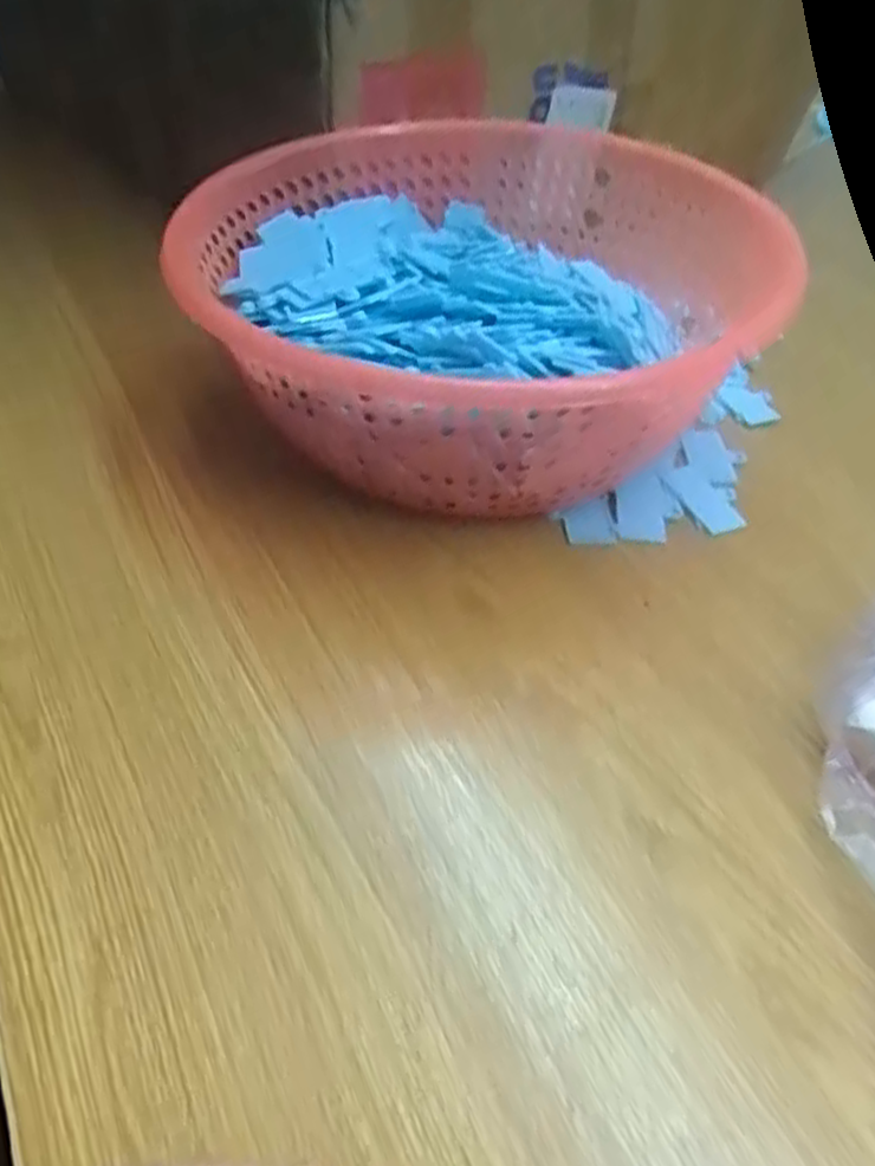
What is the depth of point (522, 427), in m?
0.47
